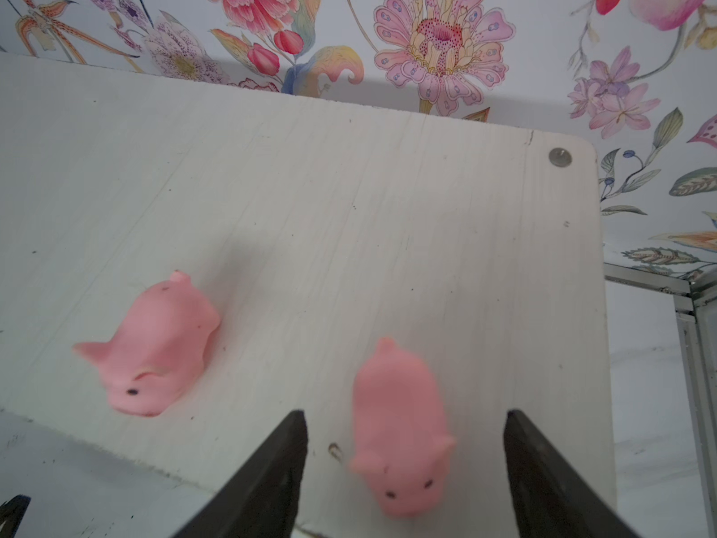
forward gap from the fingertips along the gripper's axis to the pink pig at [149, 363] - 0.5 in.
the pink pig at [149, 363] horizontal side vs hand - Left.
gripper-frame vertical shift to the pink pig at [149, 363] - 0.4 in up.
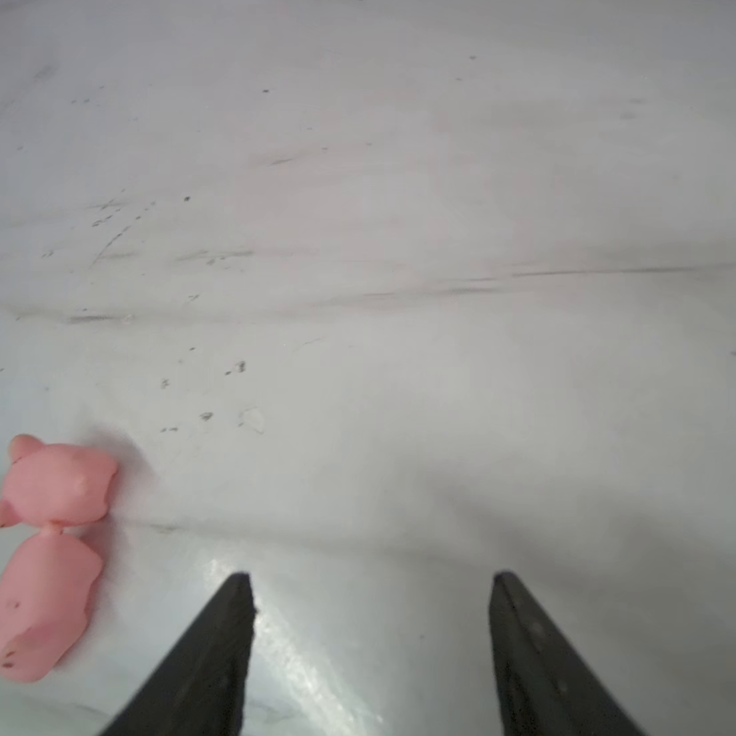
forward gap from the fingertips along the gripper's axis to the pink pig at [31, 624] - 1.3 in.
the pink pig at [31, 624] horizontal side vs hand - Left.
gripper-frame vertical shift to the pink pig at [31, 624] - 2.4 in down.
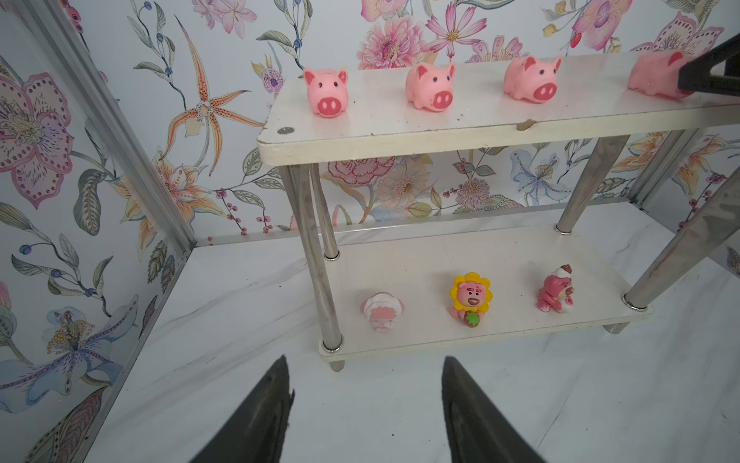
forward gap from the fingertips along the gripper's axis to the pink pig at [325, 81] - 5.9 in.
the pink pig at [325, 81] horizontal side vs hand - Left.
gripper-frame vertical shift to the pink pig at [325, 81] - 3.6 in up.
